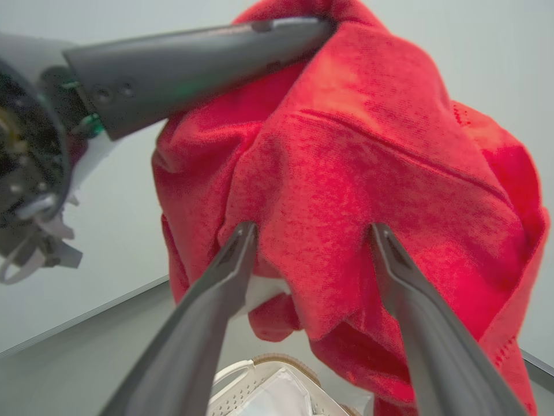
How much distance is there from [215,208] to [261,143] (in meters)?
0.034

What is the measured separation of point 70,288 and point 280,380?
0.456 m

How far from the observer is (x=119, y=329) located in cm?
65.6

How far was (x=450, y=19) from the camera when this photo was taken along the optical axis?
1.555 feet

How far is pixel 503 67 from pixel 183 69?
22.85 inches

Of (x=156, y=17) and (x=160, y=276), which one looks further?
(x=160, y=276)

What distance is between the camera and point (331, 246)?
0.106m

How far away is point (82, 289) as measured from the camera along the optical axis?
60.8 cm

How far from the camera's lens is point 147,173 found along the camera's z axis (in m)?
0.588

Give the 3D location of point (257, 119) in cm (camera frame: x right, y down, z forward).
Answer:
(-0.7, -3.3, 10.8)

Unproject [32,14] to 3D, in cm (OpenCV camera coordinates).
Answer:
(-36.8, -29.1, 43.1)

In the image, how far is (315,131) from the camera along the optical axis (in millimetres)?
95

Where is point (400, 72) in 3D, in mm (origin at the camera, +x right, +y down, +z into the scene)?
(42, -47, 93)

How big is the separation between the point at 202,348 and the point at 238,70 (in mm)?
83

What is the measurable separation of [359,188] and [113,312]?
762 millimetres

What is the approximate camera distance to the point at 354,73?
0.095 m

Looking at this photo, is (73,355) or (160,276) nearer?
(73,355)

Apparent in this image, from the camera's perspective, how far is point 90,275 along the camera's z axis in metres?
0.606

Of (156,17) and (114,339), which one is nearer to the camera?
(156,17)

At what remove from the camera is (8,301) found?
0.523 metres

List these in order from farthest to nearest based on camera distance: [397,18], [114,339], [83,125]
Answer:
[114,339], [397,18], [83,125]

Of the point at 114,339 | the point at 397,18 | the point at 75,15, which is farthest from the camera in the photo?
the point at 114,339

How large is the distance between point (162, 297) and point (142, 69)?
2.466ft
